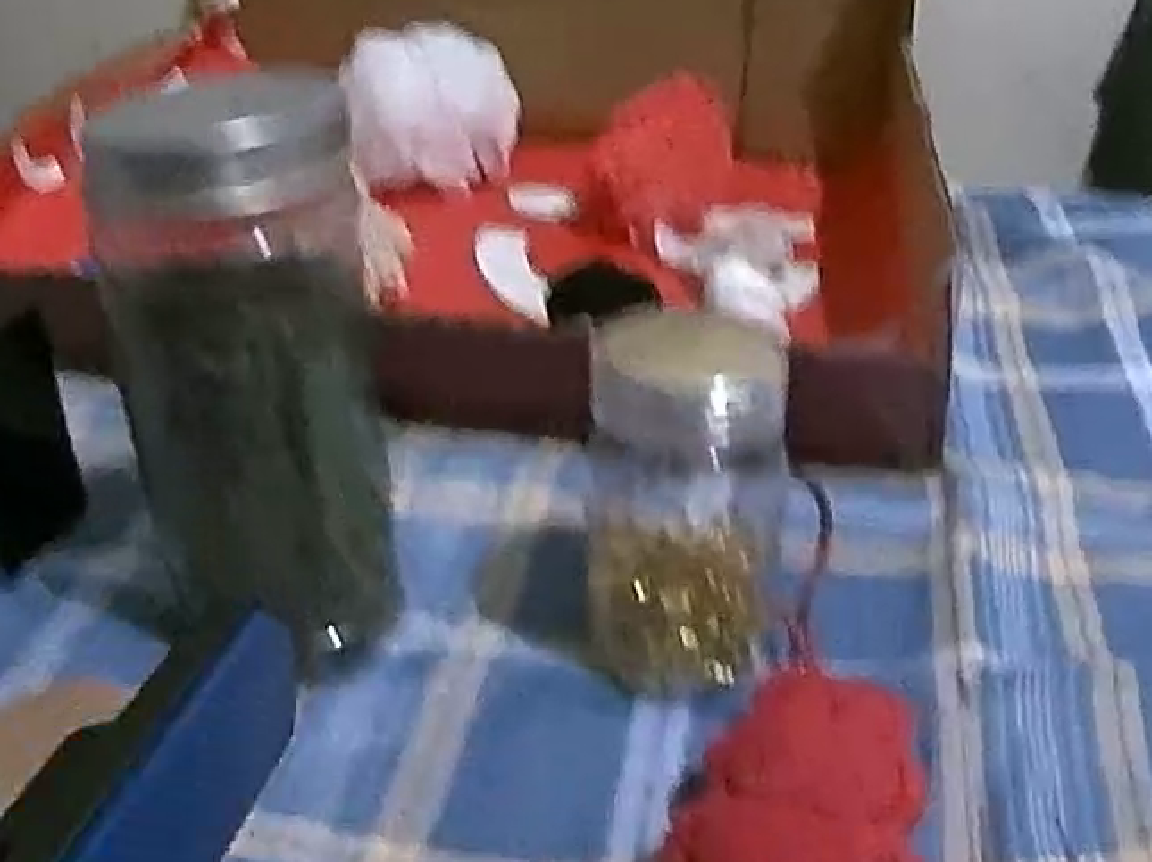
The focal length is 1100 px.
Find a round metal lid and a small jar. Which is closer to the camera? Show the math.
Round metal lid: pixel (258, 140), depth ~ 17.8 cm
Small jar: pixel (684, 389), depth ~ 20.9 cm
Depths: 17.8 < 20.9
Answer: round metal lid
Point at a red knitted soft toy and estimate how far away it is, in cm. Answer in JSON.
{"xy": [784, 855], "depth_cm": 16.7}
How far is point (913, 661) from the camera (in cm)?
24.5
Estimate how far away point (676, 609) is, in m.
0.227
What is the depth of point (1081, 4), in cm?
137.3
